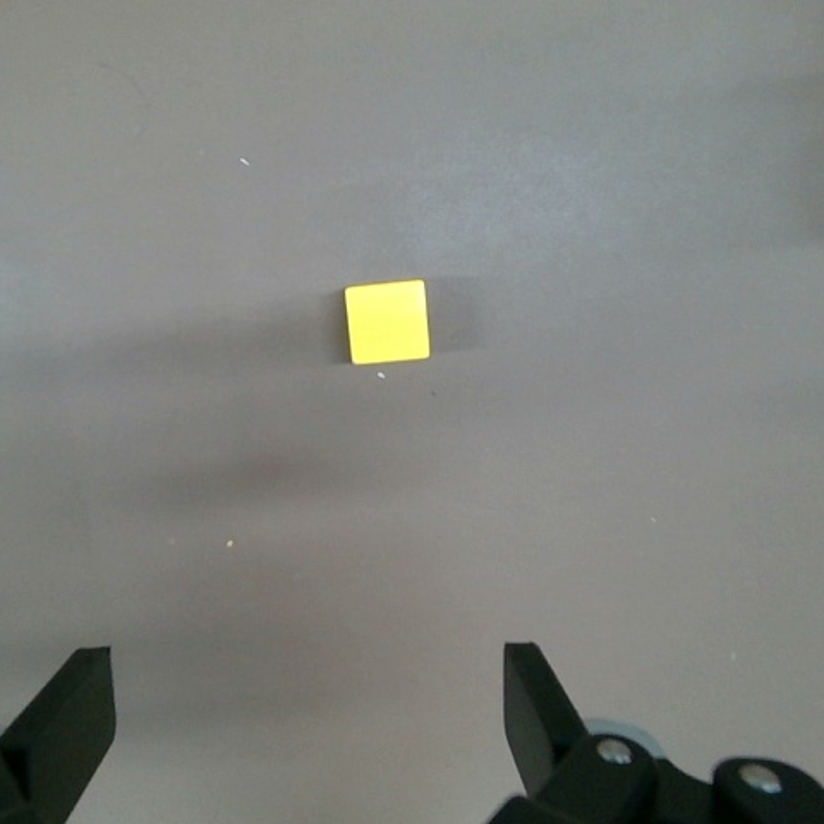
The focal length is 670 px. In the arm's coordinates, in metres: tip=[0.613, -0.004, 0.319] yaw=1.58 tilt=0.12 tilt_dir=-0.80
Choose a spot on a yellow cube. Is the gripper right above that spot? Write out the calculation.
Yellow cube: at (388, 313)
Going straight down, the gripper lands at: (371, 410)
Gap right in the picture ≈ 0.014 m
Gap up in the picture ≈ 0.071 m
Picture right, in the arm's axes = (cos(yaw), sin(yaw)) = (cos(1.58), sin(1.58)) = (-0.009, 1.000)
Picture up, in the arm's axes = (-sin(yaw), cos(yaw)) = (-1.000, -0.009)
Move = gap right × picture right + gap up × picture up = 0.014 × (-0.009, 1.000) + 0.071 × (-1.000, -0.009) = (-0.071, 0.013) m
New position = tip + move = (0.613, -0.004) + (-0.071, 0.013) = (0.542, 0.009) m
Distance to move = √((-0.071)² + 0.013²) = 0.072 m
Lined up (within 0.02 m)? 0.072 ≥ 0.02, so no
